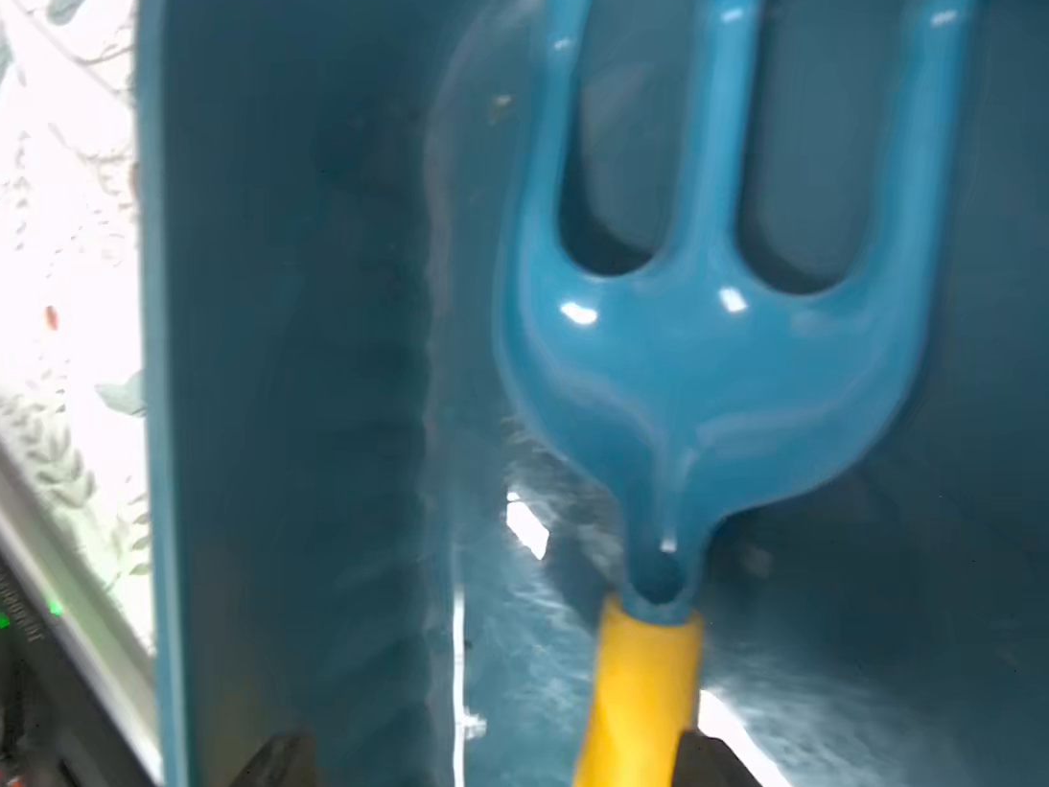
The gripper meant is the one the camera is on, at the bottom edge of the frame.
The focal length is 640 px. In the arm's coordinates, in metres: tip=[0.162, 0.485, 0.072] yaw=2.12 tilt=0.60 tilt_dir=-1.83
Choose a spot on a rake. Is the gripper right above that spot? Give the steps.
Rake: at (707, 346)
Spot straight below the gripper: (590, 654)
Offset right in the picture ≈ 0.025 m
Offset up in the picture ≈ 0.061 m
Picture right, in the arm's axes = (cos(yaw), sin(yaw)) = (cos(2.12), sin(2.12)) = (-0.522, 0.853)
Picture up, in the arm's axes = (-sin(yaw), cos(yaw)) = (-0.853, -0.522)
Move = offset right · picture right + offset up · picture up = 0.025 · (-0.522, 0.853) + 0.061 · (-0.853, -0.522) = (-0.065, -0.011) m
Goal = tip + move = (0.162, 0.485) + (-0.065, -0.011) = (0.097, 0.474) m
Length of the move = √((-0.065)² + (-0.011)²) = 0.066 m
Lined up (within 0.02 m)? 0.066 ≥ 0.02, so no
